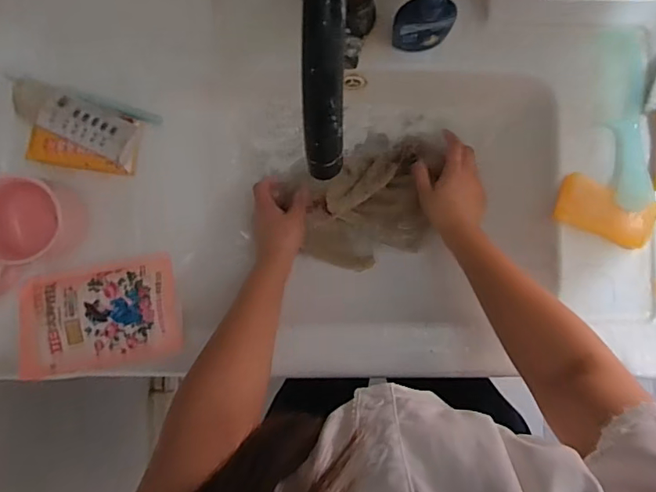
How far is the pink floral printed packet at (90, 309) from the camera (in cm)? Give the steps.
Endpoints: (19, 336), (179, 305)
Physical size ≈ 17.6 cm
Apparent size = √((179 - 19)² + (336 - 305)²) = 163 px
Focal length ≈ 500 px
Distance from the camera = focal length × physical size / apparent size = 500 × 17.6 / 163 = 54.0 cm
